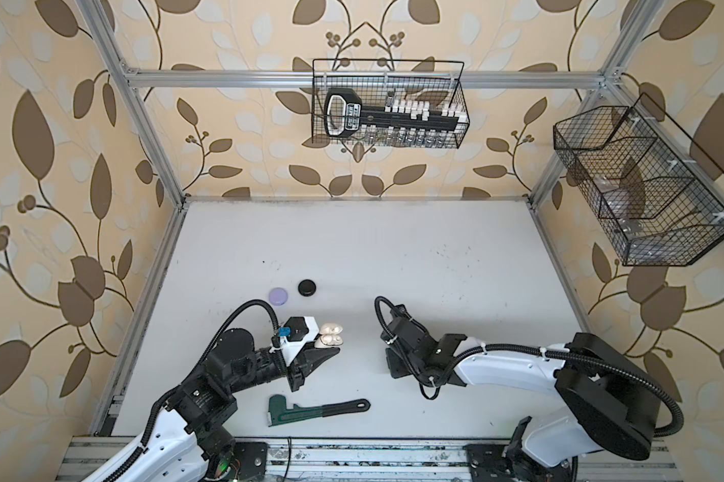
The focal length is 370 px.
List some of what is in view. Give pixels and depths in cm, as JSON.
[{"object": "purple earbud case", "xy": [278, 296], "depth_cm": 99.1}, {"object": "black round earbud case", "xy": [306, 288], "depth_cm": 100.3}, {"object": "green pipe wrench", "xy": [278, 413], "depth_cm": 80.1}, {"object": "side wire basket", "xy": [637, 174], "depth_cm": 81.2}]
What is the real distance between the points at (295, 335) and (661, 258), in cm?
67.1
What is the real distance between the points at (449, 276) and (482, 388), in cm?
47.4
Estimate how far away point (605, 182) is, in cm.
82.7
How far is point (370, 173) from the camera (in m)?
1.19
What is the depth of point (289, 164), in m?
1.16
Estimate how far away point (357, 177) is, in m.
1.20
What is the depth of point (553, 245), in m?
1.17
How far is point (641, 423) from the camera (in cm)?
44.1
